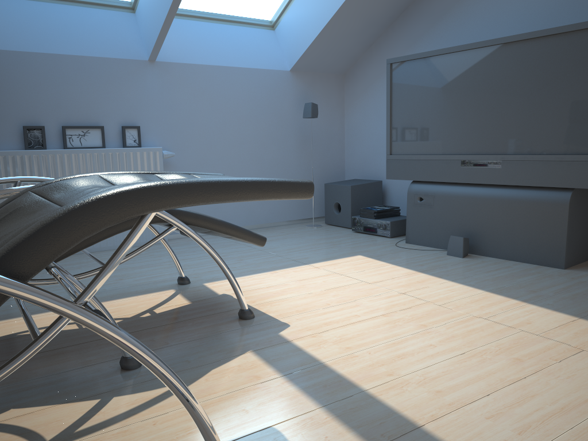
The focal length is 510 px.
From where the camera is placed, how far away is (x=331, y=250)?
3838mm

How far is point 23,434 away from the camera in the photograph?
1.43 meters

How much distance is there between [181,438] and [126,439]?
0.15 m

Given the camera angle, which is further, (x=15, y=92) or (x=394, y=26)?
(x=394, y=26)

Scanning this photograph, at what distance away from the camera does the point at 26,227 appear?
3.46ft

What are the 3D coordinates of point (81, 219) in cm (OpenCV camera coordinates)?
(-42, 0, 102)

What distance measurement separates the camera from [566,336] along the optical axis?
205 cm

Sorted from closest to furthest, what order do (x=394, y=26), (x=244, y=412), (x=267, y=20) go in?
(x=244, y=412) < (x=394, y=26) < (x=267, y=20)

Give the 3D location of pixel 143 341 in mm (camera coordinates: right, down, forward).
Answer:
(-624, 500, 2107)

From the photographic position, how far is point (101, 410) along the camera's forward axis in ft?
5.11

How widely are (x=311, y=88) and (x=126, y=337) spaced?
14.3 feet

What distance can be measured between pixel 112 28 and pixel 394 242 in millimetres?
2854

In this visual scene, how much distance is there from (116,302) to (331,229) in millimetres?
2468

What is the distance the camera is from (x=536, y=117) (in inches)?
125

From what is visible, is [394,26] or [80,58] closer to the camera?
[80,58]

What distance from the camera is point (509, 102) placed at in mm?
3310

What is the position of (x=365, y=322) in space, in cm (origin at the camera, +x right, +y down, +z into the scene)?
(32, 45, 227)

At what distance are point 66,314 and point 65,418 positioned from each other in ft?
2.33

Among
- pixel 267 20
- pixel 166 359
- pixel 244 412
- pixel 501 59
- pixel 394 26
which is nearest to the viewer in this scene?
pixel 244 412

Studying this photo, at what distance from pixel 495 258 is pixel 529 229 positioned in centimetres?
31

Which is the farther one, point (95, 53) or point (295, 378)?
point (95, 53)

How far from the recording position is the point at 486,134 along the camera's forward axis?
136 inches

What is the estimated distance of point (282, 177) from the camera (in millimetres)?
5020
